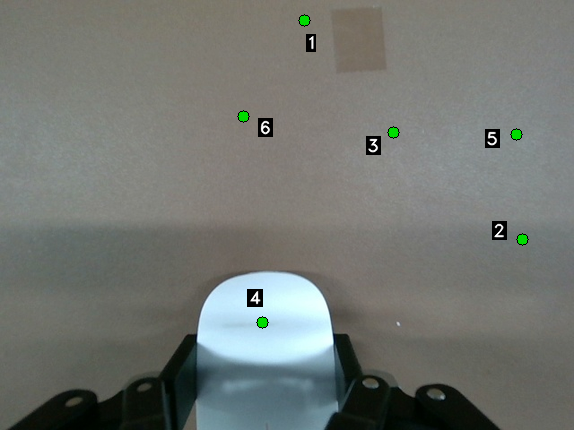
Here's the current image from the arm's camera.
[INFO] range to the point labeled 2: 16.4 cm
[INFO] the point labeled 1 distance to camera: 16.0 cm
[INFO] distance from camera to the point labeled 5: 16.2 cm
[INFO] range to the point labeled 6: 16.1 cm
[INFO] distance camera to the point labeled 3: 16.2 cm
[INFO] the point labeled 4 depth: 14.7 cm
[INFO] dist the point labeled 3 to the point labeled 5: 5.8 cm
